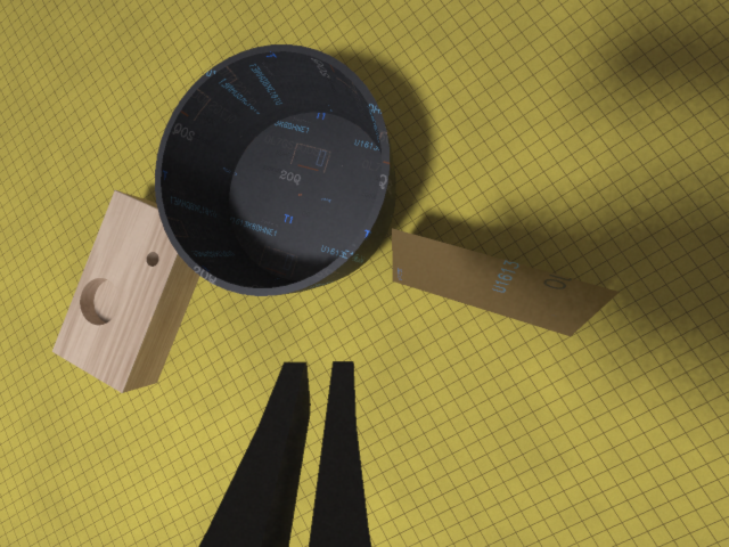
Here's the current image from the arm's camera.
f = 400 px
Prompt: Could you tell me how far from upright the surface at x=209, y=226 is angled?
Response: 7 degrees.

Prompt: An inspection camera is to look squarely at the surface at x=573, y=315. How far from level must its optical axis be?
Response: 27 degrees.

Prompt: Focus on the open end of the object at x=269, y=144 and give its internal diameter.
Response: 121 millimeters.

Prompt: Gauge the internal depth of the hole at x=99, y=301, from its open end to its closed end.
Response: 11 millimeters.

